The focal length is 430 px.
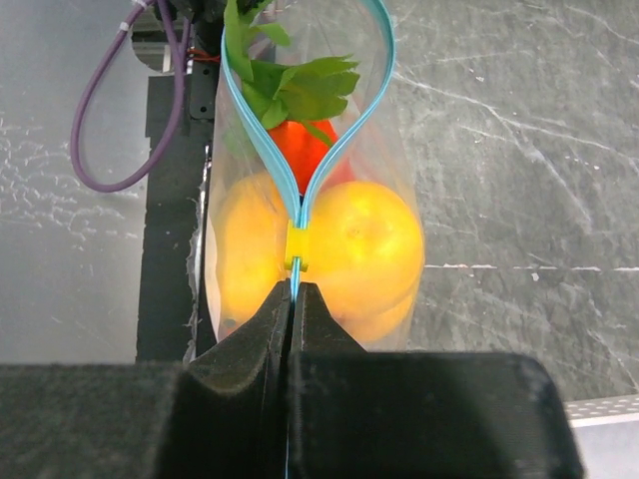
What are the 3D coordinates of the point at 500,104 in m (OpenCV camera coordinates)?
(0.183, -0.137, 0.437)

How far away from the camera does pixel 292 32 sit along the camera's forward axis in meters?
0.450

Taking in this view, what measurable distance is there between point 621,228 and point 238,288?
385mm

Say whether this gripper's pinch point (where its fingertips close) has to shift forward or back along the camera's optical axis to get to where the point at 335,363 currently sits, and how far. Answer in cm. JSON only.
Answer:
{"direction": "back", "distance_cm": 11.5}

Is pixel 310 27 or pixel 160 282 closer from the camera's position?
pixel 160 282

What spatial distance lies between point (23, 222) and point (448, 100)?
0.438 m

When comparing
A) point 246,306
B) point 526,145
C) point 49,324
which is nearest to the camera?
point 246,306

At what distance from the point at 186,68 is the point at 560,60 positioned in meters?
0.384

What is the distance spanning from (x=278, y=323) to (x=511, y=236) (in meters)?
0.370

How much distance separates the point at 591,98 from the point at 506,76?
0.290 feet

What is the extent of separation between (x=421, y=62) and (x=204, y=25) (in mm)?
219

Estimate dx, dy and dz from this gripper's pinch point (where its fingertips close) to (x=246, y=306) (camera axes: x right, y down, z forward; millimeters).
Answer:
(-32, 18, 83)

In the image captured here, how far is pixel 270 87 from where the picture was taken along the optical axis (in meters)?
0.171

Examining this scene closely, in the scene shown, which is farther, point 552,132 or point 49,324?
point 552,132

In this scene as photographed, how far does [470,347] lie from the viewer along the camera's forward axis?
401 mm

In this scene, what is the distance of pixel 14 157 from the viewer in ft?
1.397

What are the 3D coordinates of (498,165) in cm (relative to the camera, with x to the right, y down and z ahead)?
(17.7, -7.3, 42.8)

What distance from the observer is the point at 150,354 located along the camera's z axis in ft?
1.295

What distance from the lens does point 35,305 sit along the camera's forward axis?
0.404m

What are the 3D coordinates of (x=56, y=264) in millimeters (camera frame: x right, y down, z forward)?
(-252, 24, 409)

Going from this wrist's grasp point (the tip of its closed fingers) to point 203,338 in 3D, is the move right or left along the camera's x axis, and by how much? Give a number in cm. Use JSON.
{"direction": "left", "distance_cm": 10.0}

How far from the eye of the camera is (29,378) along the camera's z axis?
0.108 ft

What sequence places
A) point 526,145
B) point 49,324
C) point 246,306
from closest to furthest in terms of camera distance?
point 246,306 < point 49,324 < point 526,145

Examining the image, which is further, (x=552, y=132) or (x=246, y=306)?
(x=552, y=132)

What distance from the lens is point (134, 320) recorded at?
0.401m

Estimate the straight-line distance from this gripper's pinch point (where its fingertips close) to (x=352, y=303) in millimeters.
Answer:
71

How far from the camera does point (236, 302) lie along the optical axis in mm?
235
